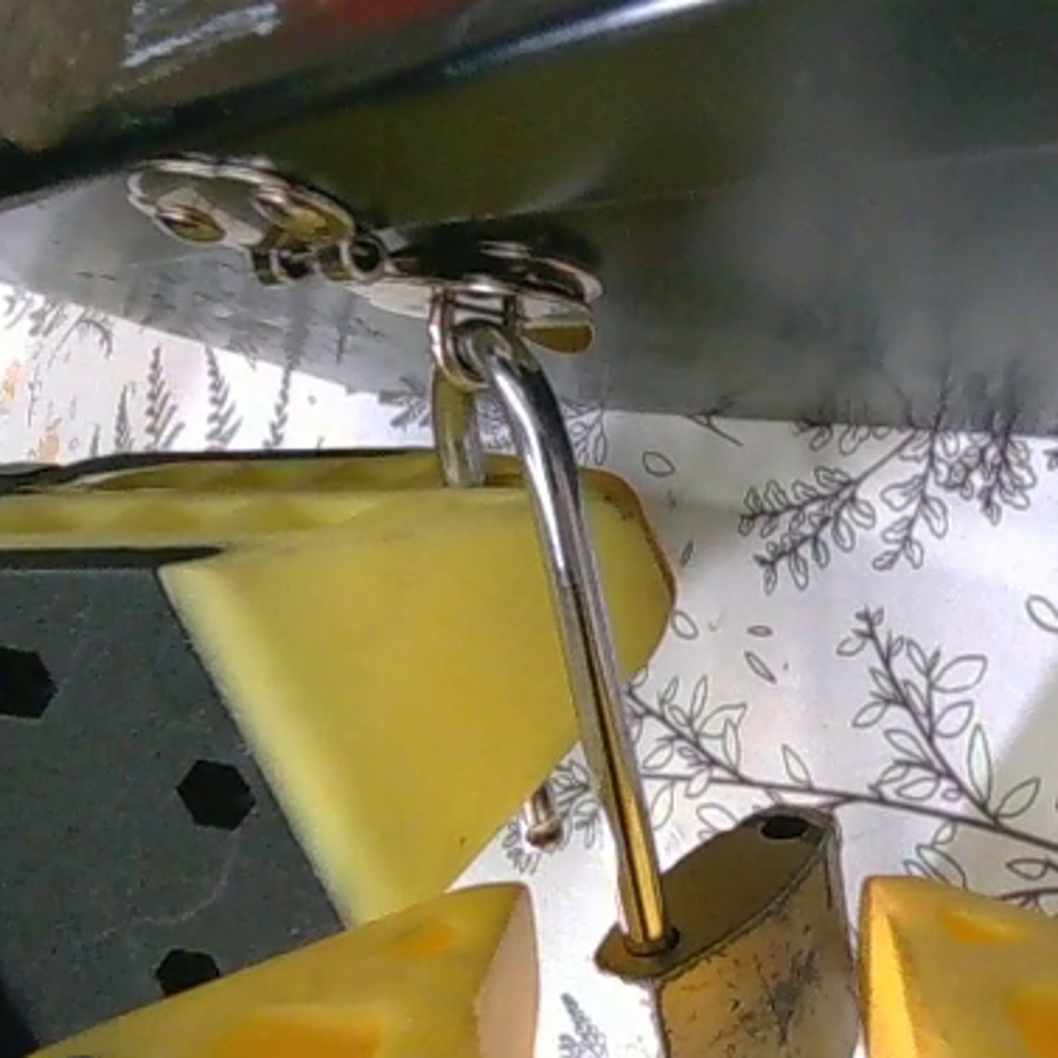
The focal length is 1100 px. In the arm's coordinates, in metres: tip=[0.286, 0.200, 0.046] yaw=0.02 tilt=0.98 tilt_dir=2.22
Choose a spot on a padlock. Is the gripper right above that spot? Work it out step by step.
Padlock: pixel (728, 949)
Spot straight below the gripper: (698, 933)
Error right in the image ≈ 0.003 m
Error up in the image ≈ -0.001 m
Image right, in the arm's axes = (cos(yaw), sin(yaw)) = (cos(0.02), sin(0.02)) = (1.000, 0.020)
Image up, in the arm's axes = (-sin(yaw), cos(yaw)) = (-0.020, 1.000)
Move = error right × image right + error up × image up = 0.003 × (1.000, 0.020) + (-0.001) × (-0.020, 1.000) = (0.003, -0.001) m
New position = tip + move = (0.286, 0.200) + (0.003, -0.001) = (0.289, 0.199) m
Distance to move = √(0.003² + (-0.001)²) = 0.003 m
Lined up (within 0.02 m)? 0.003 < 0.02, so yes
